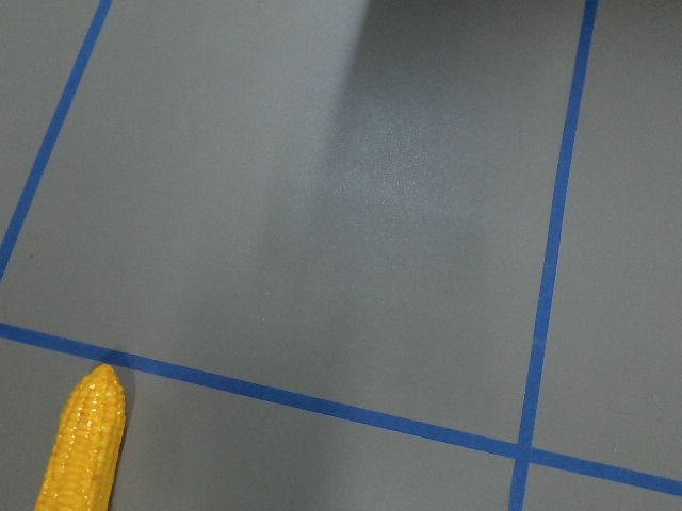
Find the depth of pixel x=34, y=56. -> 402 millimeters.
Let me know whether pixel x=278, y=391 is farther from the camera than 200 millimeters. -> Yes.
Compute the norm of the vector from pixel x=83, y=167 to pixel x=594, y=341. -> 409 millimeters.
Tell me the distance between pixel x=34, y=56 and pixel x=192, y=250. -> 215 millimeters.
